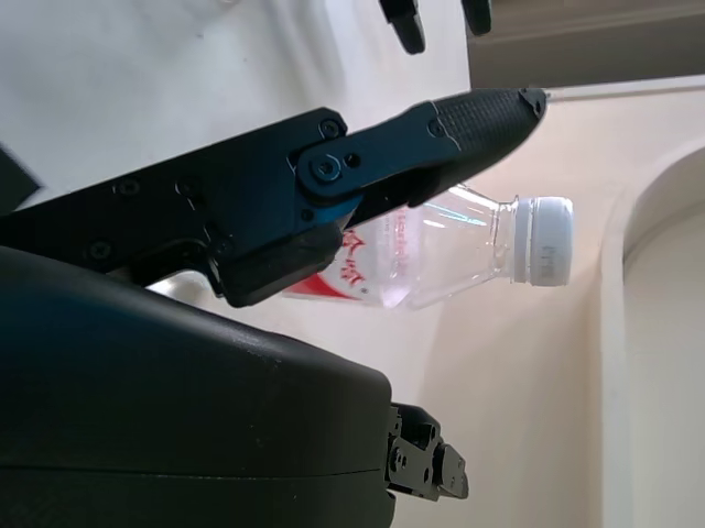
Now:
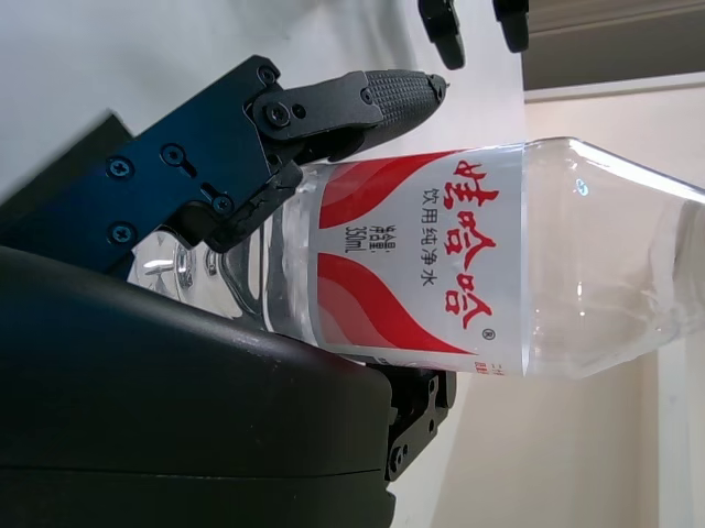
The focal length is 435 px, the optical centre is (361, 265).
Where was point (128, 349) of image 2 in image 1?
on the gripper
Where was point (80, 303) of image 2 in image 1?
on the gripper
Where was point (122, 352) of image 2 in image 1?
on the gripper
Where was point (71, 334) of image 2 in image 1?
on the gripper
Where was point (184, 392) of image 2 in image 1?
on the gripper
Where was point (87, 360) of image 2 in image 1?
on the gripper
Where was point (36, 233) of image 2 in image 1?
on the gripper
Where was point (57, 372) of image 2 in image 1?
on the gripper
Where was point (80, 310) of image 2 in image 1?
on the gripper
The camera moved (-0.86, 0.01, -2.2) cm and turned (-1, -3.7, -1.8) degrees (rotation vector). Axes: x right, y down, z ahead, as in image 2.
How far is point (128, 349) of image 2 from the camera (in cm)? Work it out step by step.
Match in image 1: it moves with the camera, so can't triangulate
Depth ≈ 5.3 cm
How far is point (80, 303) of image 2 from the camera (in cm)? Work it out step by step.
Match in image 1: it moves with the camera, so can't triangulate
Depth ≈ 5.1 cm
